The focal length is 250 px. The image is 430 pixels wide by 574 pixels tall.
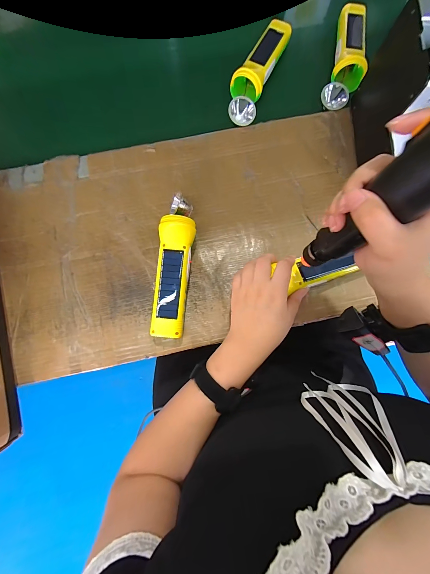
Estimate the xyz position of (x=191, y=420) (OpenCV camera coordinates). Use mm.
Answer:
(-28, 156, 296)

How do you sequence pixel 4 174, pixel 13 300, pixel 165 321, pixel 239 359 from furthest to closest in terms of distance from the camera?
pixel 4 174, pixel 13 300, pixel 165 321, pixel 239 359

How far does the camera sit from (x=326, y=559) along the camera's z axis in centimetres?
13.7

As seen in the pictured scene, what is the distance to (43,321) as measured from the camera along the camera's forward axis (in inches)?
14.43

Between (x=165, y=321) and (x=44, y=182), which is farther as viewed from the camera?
(x=44, y=182)

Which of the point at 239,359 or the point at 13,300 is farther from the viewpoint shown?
the point at 13,300

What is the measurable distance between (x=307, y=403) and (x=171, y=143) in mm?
418

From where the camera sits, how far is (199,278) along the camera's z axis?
378mm

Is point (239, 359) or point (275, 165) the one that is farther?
point (275, 165)

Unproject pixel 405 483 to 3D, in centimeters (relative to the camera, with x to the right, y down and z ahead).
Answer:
(12.4, 12.7, 16.4)

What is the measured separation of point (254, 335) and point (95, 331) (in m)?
0.23

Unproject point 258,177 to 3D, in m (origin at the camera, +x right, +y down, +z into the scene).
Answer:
(0.069, -0.176, 0.408)

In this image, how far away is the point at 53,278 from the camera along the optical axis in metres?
0.38

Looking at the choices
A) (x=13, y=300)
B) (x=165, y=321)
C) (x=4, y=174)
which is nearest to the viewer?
(x=165, y=321)

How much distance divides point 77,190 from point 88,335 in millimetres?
229

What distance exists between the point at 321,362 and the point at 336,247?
0.852ft

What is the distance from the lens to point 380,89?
1.171 feet

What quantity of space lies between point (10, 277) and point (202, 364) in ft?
1.03

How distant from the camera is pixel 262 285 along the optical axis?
31.5 centimetres

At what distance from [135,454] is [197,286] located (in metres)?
0.23

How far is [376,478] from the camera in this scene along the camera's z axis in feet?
0.54

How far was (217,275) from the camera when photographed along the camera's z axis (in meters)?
0.38

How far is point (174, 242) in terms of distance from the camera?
13.58 inches
